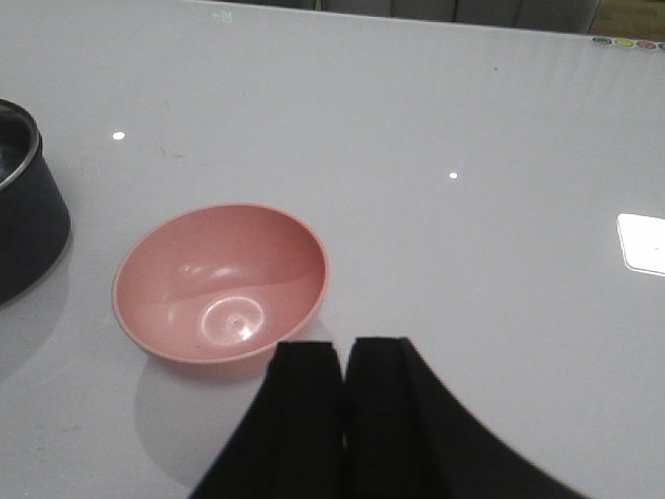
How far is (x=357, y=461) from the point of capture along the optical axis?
0.268 feet

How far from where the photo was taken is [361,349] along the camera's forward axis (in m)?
0.111

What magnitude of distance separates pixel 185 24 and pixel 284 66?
0.200m

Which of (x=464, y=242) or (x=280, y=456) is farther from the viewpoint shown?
(x=464, y=242)

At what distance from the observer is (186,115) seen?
57.7 cm

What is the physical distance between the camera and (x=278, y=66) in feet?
2.158

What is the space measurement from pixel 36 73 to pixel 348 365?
69.7 cm

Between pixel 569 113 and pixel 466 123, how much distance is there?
0.120 meters

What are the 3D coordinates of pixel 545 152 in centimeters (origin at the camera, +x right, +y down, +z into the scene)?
(21.5, -9.8, 52.7)

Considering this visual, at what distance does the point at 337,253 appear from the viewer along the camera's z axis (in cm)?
42.3

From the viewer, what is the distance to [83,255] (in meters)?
0.423

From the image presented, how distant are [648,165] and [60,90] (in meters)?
0.647

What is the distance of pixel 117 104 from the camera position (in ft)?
1.939

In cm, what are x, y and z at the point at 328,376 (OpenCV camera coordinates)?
(-0.1, 2.4, 10.0)

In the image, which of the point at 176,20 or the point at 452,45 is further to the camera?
the point at 176,20

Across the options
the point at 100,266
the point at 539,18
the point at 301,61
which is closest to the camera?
the point at 100,266

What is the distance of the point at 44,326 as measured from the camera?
374 mm

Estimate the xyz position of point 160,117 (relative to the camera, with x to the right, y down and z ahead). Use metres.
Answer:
(-0.189, -0.146, 0.573)

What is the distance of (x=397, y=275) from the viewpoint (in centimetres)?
40.7

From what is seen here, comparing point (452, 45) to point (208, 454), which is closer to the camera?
point (208, 454)

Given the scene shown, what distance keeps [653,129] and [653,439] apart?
1.223 ft

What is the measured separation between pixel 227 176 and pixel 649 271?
37.1 centimetres

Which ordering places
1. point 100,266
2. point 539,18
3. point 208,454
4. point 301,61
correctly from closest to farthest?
point 208,454, point 100,266, point 301,61, point 539,18
